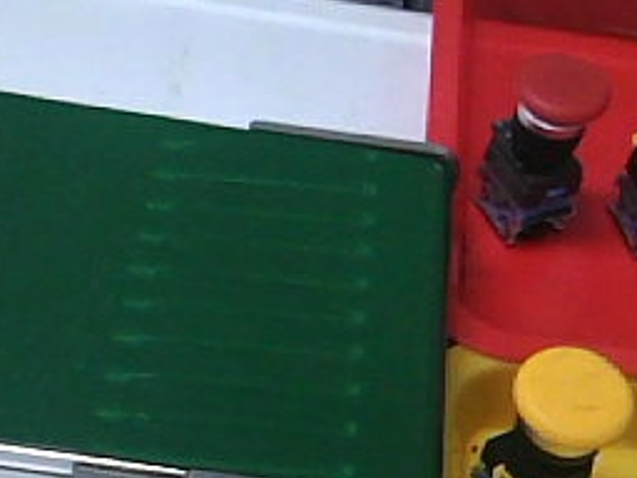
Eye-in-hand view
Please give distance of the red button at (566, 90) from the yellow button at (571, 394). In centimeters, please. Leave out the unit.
14.2
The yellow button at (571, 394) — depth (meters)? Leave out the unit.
0.388
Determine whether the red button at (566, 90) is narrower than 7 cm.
yes
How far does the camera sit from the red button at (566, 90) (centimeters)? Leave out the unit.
47.5
